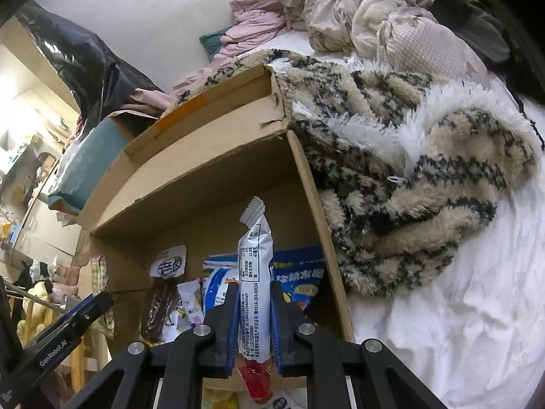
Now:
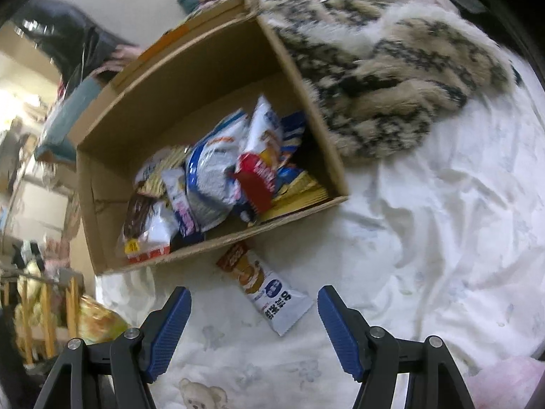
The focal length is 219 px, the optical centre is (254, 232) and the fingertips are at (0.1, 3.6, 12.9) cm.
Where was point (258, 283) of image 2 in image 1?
[267, 398]
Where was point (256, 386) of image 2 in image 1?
out of view
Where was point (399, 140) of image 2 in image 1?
[418, 280]
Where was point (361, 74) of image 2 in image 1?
[395, 213]
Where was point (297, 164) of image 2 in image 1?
[308, 316]
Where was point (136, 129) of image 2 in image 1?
[151, 224]
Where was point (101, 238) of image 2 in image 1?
[116, 327]
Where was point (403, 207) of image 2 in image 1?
[407, 348]
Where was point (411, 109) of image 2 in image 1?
[438, 248]
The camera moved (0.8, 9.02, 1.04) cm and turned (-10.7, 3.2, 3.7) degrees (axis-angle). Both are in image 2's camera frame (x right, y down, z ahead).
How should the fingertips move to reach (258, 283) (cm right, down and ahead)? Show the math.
Match in image 1: (267, 398)
Lens distortion: too large to triangulate
Estimated depth: about 20.5 cm
Right of the camera = (x - centre x) * depth / focal length = (258 - 254) * 20.5 / 219 = 0.4 cm
Down from the camera = (y - centre y) * depth / focal length = (283 - 232) * 20.5 / 219 = 4.8 cm
Offset = (right, down, depth) - fingertips = (0.4, 4.8, 20.5) - (0.1, 3.6, 12.9) = (0.3, 1.2, 7.6) cm
Between the fingers? no
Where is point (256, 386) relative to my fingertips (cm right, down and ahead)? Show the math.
Match in image 1: out of view, so can't triangulate
Estimated depth: about 18.2 cm
Right of the camera: about 0.2 cm
Down from the camera: about 15.5 cm
Offset = (right, down, depth) - fingertips = (0.2, 15.5, 18.2) - (0.1, 3.6, 12.9) = (0.1, 11.9, 5.3) cm
Between the fingers? no
